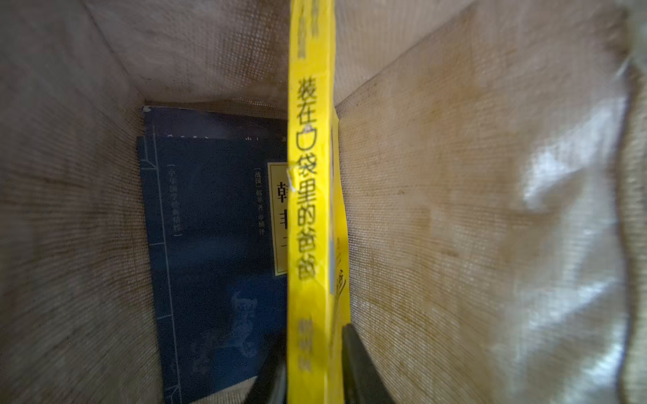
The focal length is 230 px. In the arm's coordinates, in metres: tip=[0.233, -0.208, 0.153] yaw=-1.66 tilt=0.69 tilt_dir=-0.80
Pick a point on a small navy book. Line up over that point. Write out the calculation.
Small navy book: pixel (205, 155)
Spot straight below the gripper: (257, 275)
Gap right in the picture ≈ -0.040 m
Gap up in the picture ≈ 0.089 m
Picture right, in the arm's axes = (cos(yaw), sin(yaw)) = (cos(-1.66), sin(-1.66)) = (-0.089, -0.996)
Picture up, in the arm's axes = (-sin(yaw), cos(yaw)) = (0.996, -0.089)
Move = gap right × picture right + gap up × picture up = -0.040 × (-0.089, -0.996) + 0.089 × (0.996, -0.089) = (0.092, 0.032) m
New position = tip + move = (0.233, -0.208) + (0.092, 0.032) = (0.325, -0.176) m
Length of the move = √(0.092² + 0.032²) = 0.097 m
Lined up already (within 0.02 m)? 0.097 ≥ 0.02, so no
